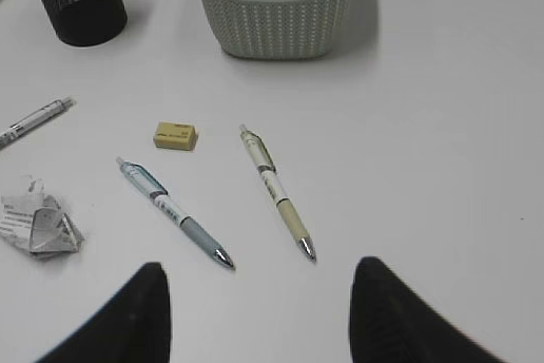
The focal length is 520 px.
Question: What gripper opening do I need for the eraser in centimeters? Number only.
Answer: 2.2

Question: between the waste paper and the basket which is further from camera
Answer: basket

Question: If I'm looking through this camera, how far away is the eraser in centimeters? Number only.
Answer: 44.5

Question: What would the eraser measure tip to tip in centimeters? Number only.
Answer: 3.7

